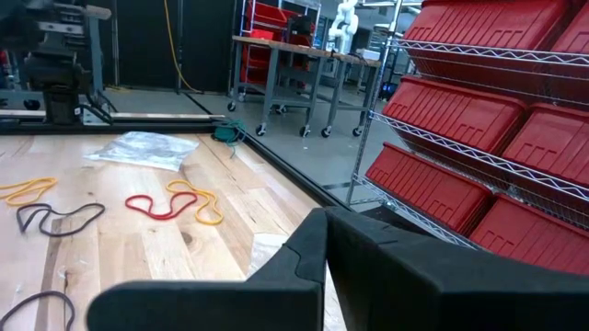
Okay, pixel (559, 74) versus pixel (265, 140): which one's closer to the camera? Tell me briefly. Pixel (559, 74) and pixel (265, 140) differ in depth, and the closer of them is pixel (559, 74).
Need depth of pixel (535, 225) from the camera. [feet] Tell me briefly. The range from the camera to pixel (535, 225) is 3.2 feet.
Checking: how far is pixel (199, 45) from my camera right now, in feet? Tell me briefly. Pixel (199, 45) appears at a camera distance of 14.7 feet.
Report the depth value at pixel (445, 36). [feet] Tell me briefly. Pixel (445, 36) appears at a camera distance of 3.8 feet.
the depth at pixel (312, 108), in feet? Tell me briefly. The distance from the camera to pixel (312, 108) is 12.4 feet.
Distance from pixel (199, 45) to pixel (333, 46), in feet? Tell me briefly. The real-world distance between pixel (333, 46) and pixel (199, 45) is approximately 7.1 feet.
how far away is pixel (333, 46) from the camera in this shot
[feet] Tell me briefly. Pixel (333, 46) lies at roughly 11.8 feet from the camera.
